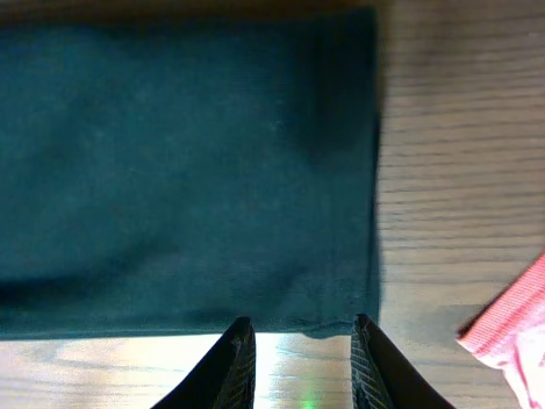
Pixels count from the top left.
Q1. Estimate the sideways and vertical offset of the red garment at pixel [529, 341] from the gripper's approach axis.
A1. The gripper should go 12.3cm right and 8.0cm down.

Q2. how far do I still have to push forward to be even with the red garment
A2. Around 8.4cm forward.

